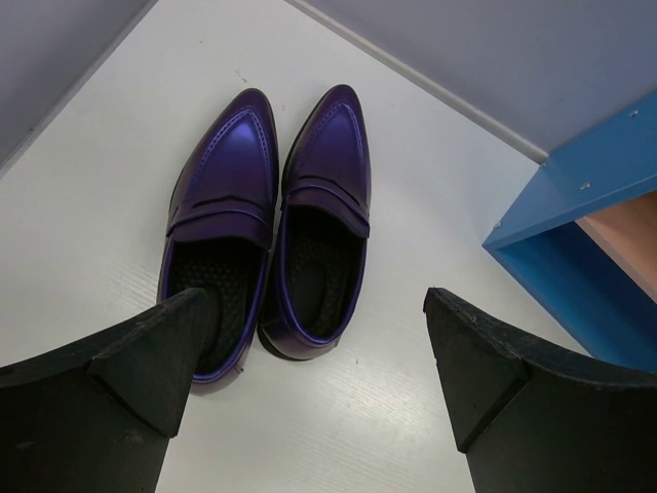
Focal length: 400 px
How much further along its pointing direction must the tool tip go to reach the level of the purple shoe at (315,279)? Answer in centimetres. 14.6 centimetres
